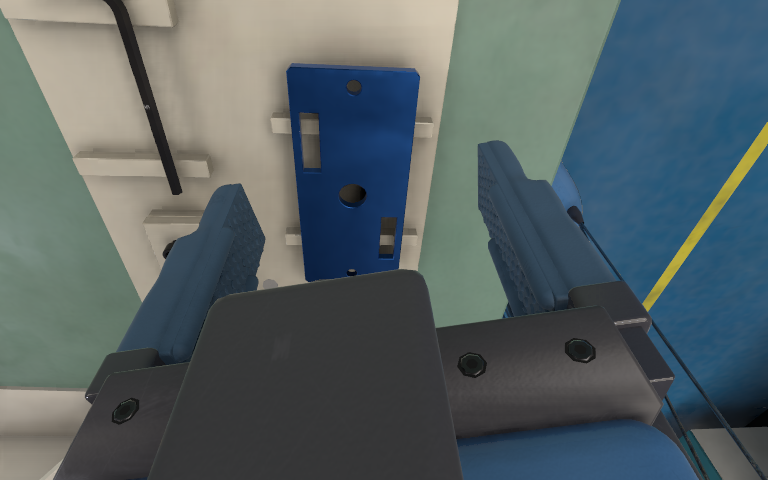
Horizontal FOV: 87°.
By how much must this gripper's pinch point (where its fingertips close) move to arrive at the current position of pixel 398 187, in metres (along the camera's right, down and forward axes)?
(0.015, -0.010, 0.060)

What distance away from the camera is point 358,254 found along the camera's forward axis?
0.25 m

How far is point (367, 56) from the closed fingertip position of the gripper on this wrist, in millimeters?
74

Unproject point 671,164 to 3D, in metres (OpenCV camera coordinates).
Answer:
(0.881, -0.231, 1.242)

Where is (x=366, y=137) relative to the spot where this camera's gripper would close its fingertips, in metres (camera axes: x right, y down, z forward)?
(-0.001, -0.032, 0.041)

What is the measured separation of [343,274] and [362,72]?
12.4 centimetres

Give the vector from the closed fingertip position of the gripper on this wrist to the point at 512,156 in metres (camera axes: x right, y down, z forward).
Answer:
(0.050, -0.010, -0.023)

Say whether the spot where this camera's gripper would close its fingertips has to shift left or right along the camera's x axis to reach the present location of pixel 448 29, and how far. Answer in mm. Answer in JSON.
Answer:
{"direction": "right", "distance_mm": 37}

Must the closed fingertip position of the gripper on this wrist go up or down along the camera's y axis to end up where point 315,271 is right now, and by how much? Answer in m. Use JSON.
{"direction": "down", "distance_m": 0.037}

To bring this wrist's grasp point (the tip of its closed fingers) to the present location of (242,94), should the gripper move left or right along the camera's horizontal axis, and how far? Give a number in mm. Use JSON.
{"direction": "left", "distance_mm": 60}

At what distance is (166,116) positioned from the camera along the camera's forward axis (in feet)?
0.65

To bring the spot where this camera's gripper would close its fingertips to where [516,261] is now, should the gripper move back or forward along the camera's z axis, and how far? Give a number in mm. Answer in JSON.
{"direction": "back", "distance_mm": 44}

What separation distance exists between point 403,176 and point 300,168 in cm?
5.3

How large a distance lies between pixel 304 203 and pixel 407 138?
0.216 feet

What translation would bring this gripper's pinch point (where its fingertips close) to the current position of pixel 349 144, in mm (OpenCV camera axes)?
(-9, -29, 42)

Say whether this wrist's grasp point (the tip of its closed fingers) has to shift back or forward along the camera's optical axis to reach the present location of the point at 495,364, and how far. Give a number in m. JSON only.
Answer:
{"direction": "back", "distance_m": 0.090}

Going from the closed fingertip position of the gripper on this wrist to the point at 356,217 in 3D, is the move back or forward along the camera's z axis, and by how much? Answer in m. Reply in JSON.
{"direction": "forward", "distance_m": 0.071}

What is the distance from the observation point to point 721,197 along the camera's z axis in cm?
133.5

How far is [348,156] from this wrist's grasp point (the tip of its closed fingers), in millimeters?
54

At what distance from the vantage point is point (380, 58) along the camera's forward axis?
188 millimetres
